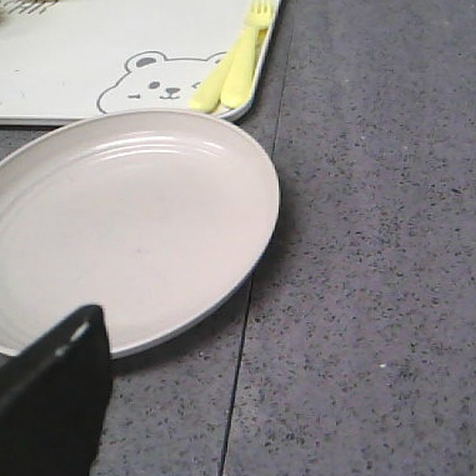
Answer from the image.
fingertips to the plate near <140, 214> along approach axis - 26.6 cm
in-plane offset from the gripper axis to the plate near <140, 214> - left 11.0 cm and down 9.3 cm
